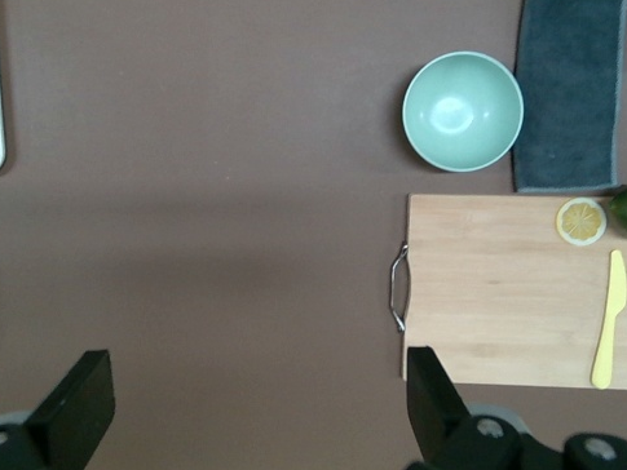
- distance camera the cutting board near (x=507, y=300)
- The depth is 610 millimetres.
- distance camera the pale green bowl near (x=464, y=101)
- The depth is 590 millimetres.
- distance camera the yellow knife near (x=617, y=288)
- The depth is 601 millimetres.
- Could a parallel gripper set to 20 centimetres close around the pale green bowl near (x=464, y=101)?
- yes
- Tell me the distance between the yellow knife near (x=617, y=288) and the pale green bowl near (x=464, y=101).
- The distance is about 295 millimetres.
